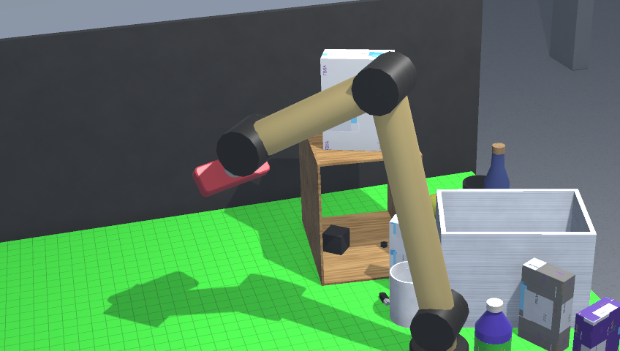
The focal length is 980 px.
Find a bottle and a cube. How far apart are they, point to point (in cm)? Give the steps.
Bottle: at (493, 328), depth ≈ 178.0 cm
Cube: at (335, 240), depth ≈ 228.0 cm
Offset in the image plane ≈ 30.2 cm
Depth offset = 228.0 - 178.0 = 50.0 cm
Straight-line distance = sqrt(offset in the image plane^2 + depth offset^2) = sqrt(30.2^2 + 50.0^2) = 58.4 cm
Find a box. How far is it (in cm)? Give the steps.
Location: (545, 305)
Opposite edges: (520, 302), (572, 307)
Apparent size = sqrt((572 - 520)^2 + (307 - 302)^2) = 52 px
True size ≈ 10.2 cm
Distance from the camera = focal length * true size / apparent size = 980 * 10.2 / 52 = 192.2 cm
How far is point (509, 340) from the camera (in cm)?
179.5
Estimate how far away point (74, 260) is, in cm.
232.3
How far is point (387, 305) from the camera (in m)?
2.095
